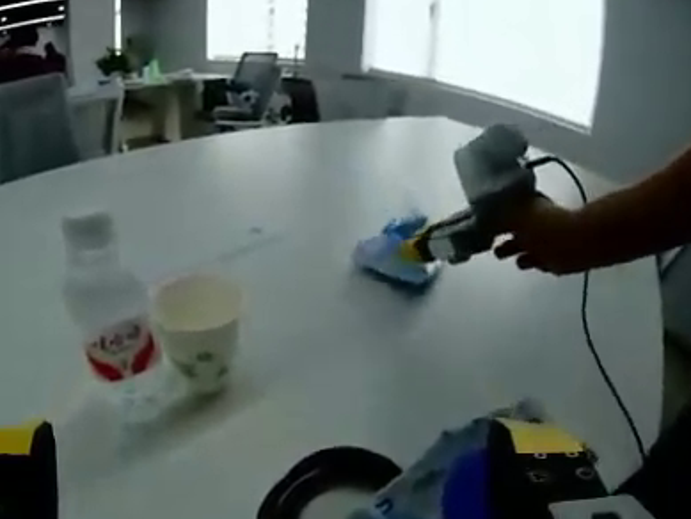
the point at (0,187) observed depth:
0.6 m.
depth of the point at (528,7):
1.7 m.
depth to the point at (146,489):
0.2 m.
viewer distance to the point at (384,27):
2.5 m.
farther object (the point at (576,29) | the point at (77,194)):
The point at (576,29).
